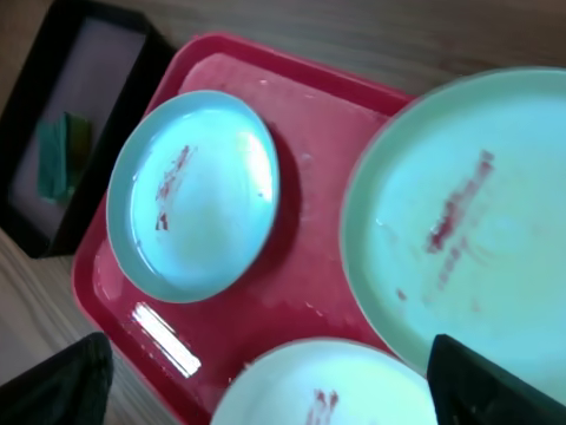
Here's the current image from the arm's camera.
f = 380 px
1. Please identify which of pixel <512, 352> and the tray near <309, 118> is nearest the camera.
Pixel <512, 352>.
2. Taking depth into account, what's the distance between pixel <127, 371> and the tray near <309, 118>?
281 millimeters.
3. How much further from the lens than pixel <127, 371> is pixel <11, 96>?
95 millimeters.
